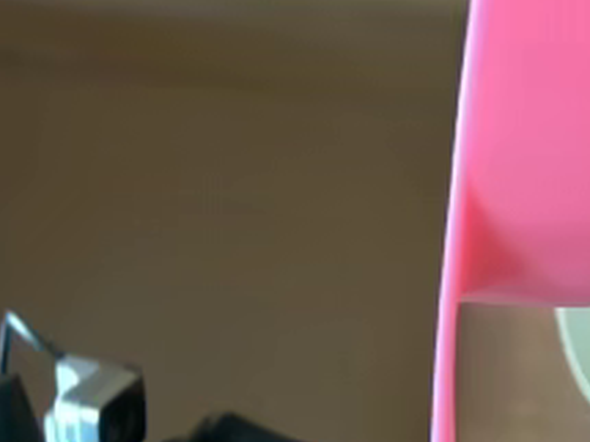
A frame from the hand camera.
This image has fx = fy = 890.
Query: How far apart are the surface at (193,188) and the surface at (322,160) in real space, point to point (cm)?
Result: Around 16.1 centimeters
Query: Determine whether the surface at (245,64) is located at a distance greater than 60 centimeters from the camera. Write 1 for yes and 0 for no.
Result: 1
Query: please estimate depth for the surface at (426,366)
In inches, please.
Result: Around 43.4 inches
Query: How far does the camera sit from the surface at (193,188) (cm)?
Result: Around 113.1 centimeters
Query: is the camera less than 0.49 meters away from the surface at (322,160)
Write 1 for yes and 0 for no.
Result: 0
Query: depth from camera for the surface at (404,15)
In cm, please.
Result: Around 114.3 centimeters
